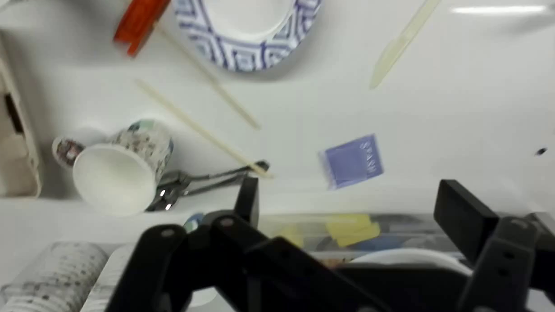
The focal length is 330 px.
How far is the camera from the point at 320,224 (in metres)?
0.49

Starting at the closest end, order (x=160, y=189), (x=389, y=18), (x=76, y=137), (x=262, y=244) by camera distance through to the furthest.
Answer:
(x=262, y=244), (x=389, y=18), (x=76, y=137), (x=160, y=189)

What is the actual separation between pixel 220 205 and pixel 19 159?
265 millimetres

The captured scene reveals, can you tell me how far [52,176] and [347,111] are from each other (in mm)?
438

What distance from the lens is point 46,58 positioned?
416 millimetres

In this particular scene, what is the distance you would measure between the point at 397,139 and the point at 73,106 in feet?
1.43

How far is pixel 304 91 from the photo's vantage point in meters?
0.42

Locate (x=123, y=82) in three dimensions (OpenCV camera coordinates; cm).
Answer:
(-19.6, -9.4, 42.5)

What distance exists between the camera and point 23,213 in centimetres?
53.1

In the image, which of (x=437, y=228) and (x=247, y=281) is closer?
(x=247, y=281)

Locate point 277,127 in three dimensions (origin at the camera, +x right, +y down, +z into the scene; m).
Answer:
(0.000, -0.039, 0.445)

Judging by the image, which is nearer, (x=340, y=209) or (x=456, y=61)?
(x=456, y=61)

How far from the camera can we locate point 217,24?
1.248 feet

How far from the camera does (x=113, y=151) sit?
34.7 cm

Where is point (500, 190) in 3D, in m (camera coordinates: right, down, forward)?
(0.326, 0.051, 0.479)

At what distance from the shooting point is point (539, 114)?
1.383 ft

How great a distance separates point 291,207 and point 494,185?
29.9cm

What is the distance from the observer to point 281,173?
478mm

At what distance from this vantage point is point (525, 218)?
19.68 inches

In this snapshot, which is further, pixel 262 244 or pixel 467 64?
pixel 467 64

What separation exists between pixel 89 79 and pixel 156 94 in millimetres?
84

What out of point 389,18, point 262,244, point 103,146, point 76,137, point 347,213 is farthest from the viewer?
point 347,213

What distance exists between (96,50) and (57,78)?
0.07 meters
